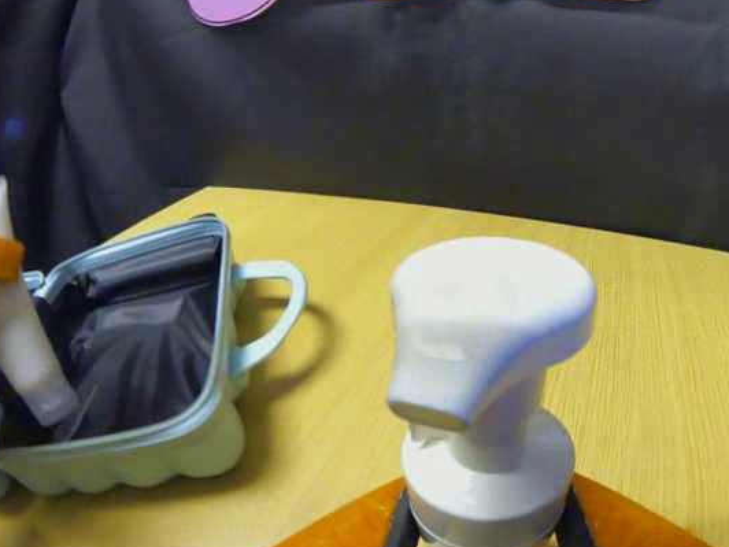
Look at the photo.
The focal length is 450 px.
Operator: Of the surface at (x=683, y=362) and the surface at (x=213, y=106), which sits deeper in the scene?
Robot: The surface at (x=213, y=106), I'd say.
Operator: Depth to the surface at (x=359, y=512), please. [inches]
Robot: 4.5 in, roughly.
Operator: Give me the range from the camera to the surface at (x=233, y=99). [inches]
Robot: I'd say 25.8 in.
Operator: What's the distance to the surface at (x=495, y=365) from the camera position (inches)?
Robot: Depth: 2.5 in.
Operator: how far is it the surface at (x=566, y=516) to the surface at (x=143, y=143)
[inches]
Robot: That's roughly 38.7 in.
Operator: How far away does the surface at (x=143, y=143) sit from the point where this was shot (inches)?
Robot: Around 32.1 in.
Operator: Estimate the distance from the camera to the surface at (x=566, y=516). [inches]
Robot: 3.9 in, roughly.
